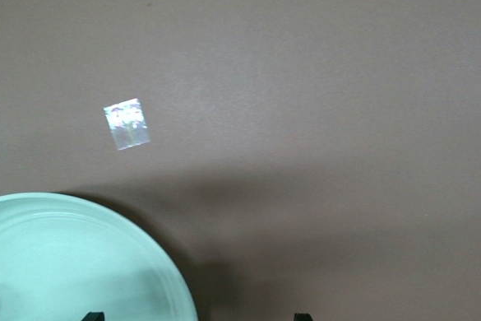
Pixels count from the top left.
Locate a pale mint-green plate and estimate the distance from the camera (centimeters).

(54,245), 22 cm

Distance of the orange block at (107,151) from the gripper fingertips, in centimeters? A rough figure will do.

not in view

